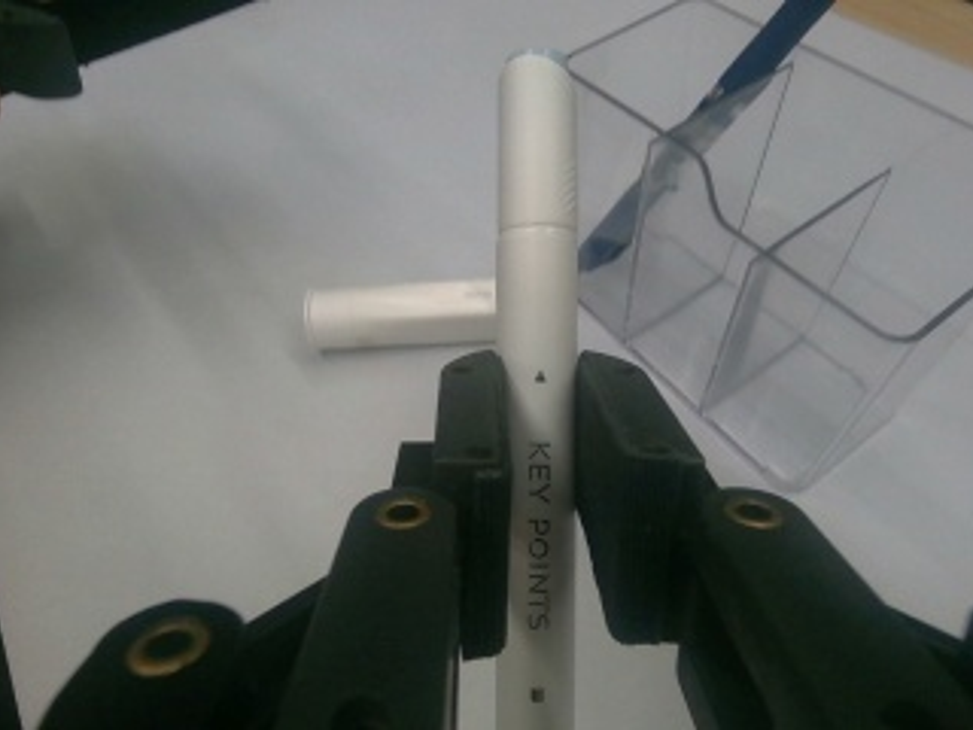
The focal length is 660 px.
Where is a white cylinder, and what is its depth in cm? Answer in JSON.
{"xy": [402, 314], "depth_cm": 25.8}
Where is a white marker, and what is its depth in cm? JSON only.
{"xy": [536, 275], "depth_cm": 8.8}
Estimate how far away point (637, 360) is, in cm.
26.0
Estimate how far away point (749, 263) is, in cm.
17.8
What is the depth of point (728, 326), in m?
0.201
